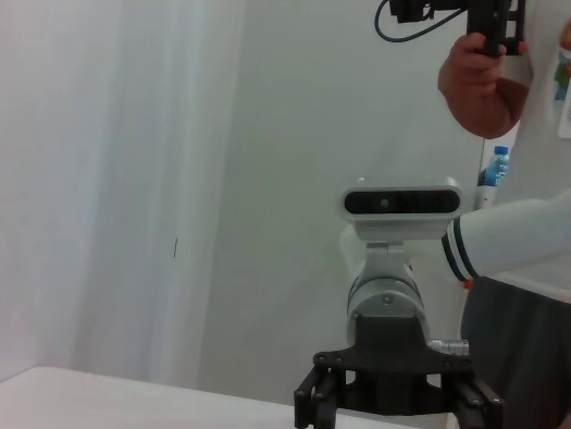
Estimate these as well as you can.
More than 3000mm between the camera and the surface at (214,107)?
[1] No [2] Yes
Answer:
1
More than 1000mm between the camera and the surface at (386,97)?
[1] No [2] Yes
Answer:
2
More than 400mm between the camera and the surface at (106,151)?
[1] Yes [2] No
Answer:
1
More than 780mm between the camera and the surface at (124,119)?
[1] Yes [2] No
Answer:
1
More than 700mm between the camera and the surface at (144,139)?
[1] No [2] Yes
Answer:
2
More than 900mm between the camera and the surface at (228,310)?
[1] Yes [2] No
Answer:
1
